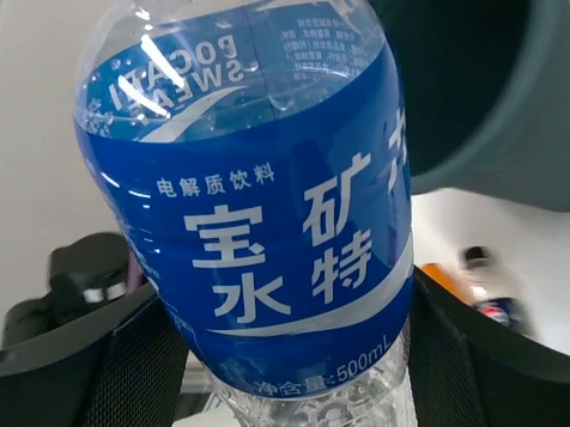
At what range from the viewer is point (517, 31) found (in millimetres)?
448

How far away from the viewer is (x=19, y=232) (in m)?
0.683

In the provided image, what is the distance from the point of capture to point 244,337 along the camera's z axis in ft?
0.291

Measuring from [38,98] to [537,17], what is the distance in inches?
22.23

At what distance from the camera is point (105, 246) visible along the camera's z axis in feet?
1.346

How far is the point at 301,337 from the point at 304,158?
0.036 m

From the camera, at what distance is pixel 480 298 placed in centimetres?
48.8

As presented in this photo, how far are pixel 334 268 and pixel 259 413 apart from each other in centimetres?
4.6

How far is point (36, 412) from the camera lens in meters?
0.065

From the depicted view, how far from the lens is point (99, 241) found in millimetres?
417

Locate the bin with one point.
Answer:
(511, 77)

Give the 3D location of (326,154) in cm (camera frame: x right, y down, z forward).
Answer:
(0.6, -0.9, 7.2)

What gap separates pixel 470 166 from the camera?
1.014 feet

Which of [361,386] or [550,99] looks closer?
[361,386]

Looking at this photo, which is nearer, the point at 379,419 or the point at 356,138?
the point at 356,138

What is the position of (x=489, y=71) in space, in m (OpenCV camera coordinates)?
(0.219, -0.153, 0.486)

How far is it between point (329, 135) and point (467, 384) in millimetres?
48

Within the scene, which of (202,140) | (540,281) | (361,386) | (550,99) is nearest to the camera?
(202,140)
